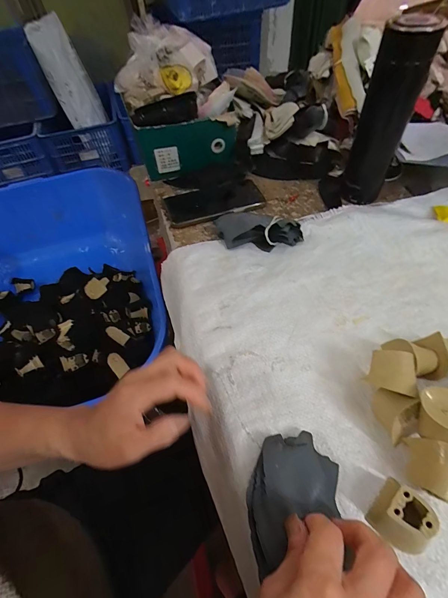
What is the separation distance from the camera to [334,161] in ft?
1.864

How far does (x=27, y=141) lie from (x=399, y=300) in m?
1.830

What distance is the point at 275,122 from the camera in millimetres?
598

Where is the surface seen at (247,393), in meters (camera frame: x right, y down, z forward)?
(0.025, 0.101, 0.320)

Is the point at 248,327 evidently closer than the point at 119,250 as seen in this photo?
Yes

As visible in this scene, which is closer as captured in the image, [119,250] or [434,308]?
[434,308]

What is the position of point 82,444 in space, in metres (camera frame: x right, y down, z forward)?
(-0.119, 0.123, 0.251)

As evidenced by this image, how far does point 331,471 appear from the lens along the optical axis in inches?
10.57

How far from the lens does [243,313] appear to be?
37.9 cm

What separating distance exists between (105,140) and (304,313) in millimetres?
1790

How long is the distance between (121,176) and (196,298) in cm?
48.9

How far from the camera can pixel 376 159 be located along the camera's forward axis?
0.454 metres

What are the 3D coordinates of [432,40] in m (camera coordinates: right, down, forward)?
(0.235, -0.292, 0.336)

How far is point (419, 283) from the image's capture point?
39.9cm

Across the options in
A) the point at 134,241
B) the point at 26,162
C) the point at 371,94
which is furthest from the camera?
the point at 26,162

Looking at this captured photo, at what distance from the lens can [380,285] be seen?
40.3 cm

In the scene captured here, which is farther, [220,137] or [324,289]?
[220,137]

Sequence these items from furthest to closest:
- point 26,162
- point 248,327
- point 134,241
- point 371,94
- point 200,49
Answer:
1. point 26,162
2. point 134,241
3. point 200,49
4. point 371,94
5. point 248,327

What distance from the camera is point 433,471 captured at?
0.241 metres

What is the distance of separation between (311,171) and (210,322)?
1.222 feet

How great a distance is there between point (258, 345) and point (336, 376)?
92mm

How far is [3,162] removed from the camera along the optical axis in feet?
5.094

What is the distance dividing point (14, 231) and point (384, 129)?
32.93 inches
